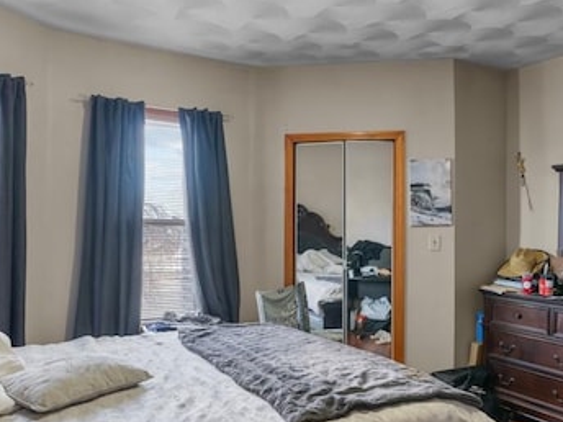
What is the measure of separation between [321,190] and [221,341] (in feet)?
5.63

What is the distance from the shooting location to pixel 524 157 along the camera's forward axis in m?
3.89

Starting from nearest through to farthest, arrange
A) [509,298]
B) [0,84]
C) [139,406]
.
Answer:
1. [139,406]
2. [0,84]
3. [509,298]

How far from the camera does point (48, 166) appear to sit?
10.5ft

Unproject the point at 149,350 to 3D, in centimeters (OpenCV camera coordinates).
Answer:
(-61, 65, 241)

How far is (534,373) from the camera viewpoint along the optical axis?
3.32 m

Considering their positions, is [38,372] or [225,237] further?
[225,237]

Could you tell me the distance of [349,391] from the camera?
5.49 ft

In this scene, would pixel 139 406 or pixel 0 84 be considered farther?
pixel 0 84

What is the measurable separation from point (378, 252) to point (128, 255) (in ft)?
5.76

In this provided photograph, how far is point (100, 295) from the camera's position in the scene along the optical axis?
3233 millimetres

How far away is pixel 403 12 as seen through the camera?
2925 mm

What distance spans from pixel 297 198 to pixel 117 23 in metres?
1.68

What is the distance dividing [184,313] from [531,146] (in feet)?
9.17

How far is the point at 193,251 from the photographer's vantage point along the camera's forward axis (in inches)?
142

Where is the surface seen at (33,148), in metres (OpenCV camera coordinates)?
(-1.46, -0.37, 3.11)

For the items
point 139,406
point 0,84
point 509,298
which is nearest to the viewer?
point 139,406

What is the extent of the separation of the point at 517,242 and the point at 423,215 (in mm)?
813

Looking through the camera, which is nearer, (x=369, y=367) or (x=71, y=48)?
(x=369, y=367)

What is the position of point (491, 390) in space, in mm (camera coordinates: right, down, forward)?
(1445, 1232, 3539)

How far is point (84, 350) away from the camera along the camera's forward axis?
7.69ft

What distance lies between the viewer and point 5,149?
285cm

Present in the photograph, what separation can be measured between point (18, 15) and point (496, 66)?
320cm
